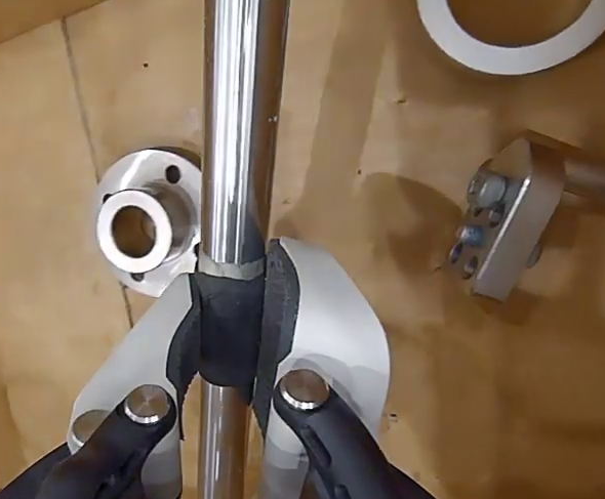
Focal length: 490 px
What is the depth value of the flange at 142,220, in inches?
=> 7.1 inches.
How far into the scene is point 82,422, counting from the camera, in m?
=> 0.077 meters.
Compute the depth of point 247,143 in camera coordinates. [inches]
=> 3.7 inches.
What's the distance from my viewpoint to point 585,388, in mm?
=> 166 millimeters.
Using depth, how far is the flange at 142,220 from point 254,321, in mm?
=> 89 millimeters.
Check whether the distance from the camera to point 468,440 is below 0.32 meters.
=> Yes.
